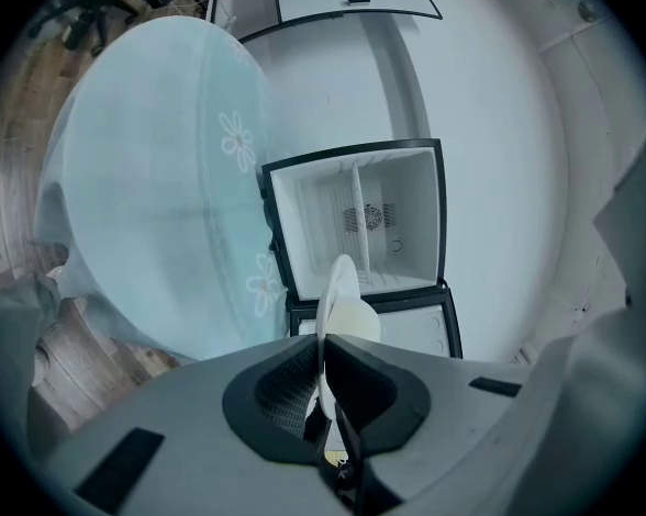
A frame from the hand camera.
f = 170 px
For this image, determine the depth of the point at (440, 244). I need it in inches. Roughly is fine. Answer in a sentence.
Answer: Looking through the camera, the point at (440, 244) is about 15 inches away.
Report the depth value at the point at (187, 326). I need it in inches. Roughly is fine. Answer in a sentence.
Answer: From the viewpoint of this photo, the point at (187, 326) is 7 inches away.
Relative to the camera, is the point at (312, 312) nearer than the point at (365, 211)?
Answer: Yep.
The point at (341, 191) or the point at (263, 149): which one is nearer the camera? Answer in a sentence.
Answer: Of the point at (263, 149) and the point at (341, 191), the one nearer the lens is the point at (263, 149).
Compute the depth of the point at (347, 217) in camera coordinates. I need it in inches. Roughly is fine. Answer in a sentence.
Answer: The distance from the camera to the point at (347, 217) is 23 inches.
